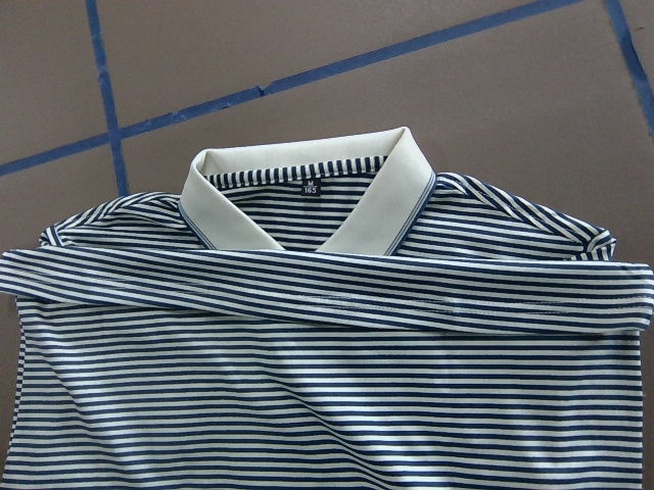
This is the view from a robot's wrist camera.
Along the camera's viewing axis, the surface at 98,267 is 353 mm out.
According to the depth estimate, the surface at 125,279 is 354 mm from the camera.
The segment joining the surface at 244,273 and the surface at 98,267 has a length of 113 mm.
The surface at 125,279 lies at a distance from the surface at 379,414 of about 210 mm.
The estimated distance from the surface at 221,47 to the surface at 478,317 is 286 mm.
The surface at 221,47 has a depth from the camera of 379 mm.
